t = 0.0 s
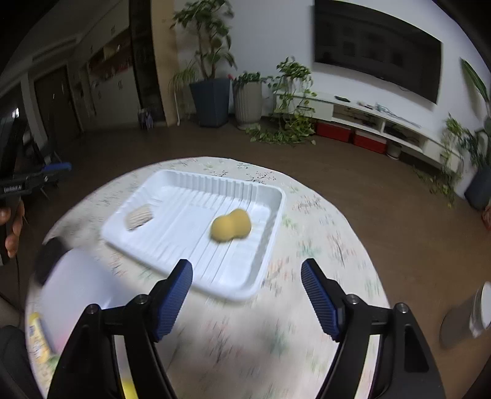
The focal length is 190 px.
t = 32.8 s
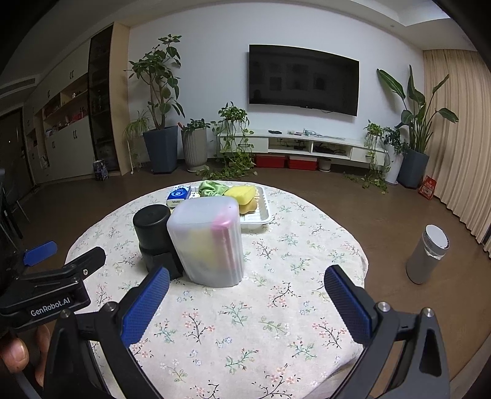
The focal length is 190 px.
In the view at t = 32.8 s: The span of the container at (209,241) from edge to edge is 4.0 inches.
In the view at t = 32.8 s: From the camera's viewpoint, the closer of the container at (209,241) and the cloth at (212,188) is the container.
